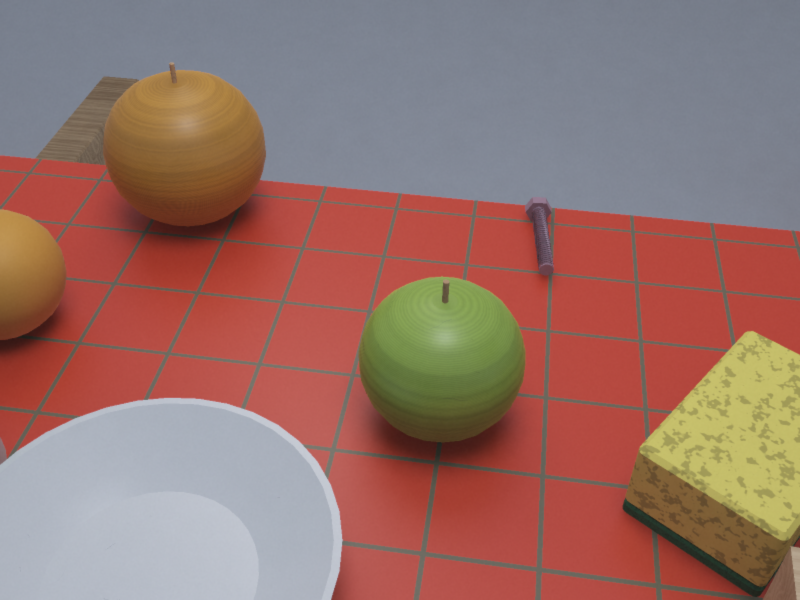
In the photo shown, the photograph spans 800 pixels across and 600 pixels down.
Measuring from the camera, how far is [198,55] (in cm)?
260.3

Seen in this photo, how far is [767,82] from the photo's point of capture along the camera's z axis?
251.7cm

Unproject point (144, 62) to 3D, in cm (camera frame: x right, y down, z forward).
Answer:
(-72.7, -67.6, 256.7)

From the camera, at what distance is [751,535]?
1.028ft

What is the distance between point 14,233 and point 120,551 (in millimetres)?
154

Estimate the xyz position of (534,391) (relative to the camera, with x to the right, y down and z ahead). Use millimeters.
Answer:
(60, 41, 405)

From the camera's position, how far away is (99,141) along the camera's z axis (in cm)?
191.0

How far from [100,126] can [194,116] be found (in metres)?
1.589

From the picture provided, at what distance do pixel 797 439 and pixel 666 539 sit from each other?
0.062 m

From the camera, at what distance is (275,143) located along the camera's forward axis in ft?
7.384

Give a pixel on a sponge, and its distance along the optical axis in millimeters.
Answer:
[728, 466], 326 millimeters

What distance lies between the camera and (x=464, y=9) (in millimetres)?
2859

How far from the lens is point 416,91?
2457mm

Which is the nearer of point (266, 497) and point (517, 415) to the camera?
point (266, 497)

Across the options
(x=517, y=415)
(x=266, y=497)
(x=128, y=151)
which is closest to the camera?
(x=266, y=497)

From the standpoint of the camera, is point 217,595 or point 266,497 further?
point 266,497

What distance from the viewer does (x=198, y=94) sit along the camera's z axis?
0.450m

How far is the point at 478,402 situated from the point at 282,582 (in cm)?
9.8
